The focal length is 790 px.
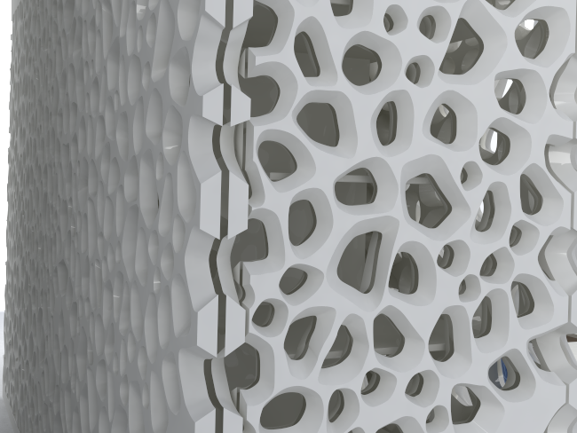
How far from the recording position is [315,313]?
2.01 meters

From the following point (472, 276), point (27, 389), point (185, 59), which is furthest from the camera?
point (27, 389)

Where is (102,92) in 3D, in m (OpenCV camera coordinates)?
(-0.70, -0.46, 2.92)

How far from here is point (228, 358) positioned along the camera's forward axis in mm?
2884

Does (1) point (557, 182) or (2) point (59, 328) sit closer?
(1) point (557, 182)

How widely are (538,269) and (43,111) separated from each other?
10.1ft

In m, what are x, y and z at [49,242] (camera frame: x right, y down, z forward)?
(-1.26, 0.14, 4.11)

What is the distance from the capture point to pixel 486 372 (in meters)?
2.20

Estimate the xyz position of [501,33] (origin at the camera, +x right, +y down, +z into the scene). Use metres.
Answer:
(0.59, -0.51, 2.18)

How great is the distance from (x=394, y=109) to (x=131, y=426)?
1254mm

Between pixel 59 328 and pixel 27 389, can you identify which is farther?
pixel 27 389

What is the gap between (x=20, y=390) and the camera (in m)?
5.24

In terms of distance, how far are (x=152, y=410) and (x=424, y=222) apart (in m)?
1.30

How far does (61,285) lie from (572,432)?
2.38 metres

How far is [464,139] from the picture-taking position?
7.11 ft

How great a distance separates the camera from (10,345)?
607cm

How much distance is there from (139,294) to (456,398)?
1.34m

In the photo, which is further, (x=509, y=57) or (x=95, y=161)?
(x=95, y=161)

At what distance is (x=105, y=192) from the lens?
2.82m

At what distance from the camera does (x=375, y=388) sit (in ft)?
7.20

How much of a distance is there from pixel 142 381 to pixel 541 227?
1.23 meters

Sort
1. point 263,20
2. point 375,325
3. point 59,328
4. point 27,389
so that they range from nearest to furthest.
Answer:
point 263,20 → point 375,325 → point 59,328 → point 27,389

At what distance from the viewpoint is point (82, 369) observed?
129 inches
